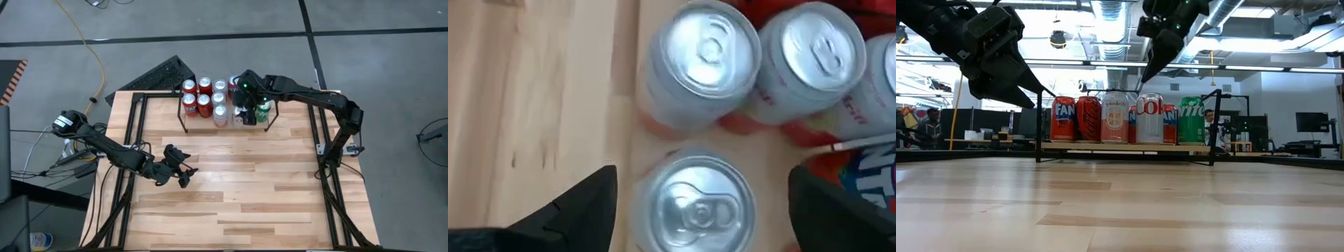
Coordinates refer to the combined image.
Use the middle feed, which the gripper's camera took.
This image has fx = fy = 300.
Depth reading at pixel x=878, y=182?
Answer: 19.3 centimetres.
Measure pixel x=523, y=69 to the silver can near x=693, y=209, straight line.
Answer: 24.6 centimetres.
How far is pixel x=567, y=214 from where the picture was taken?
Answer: 6.8 centimetres.
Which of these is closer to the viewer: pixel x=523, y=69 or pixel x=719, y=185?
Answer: Pixel x=719, y=185.
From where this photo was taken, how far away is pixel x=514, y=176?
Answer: 28.1 centimetres.
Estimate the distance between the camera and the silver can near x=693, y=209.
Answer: 13.9 centimetres.
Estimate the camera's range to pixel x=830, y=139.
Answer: 23.9 centimetres.
